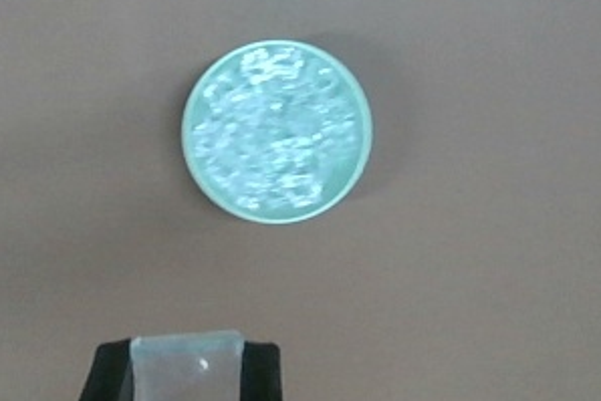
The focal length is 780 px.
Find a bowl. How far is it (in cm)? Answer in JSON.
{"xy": [275, 131], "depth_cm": 58.3}
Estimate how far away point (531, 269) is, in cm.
62.5
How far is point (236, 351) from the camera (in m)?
0.159
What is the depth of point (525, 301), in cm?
62.9
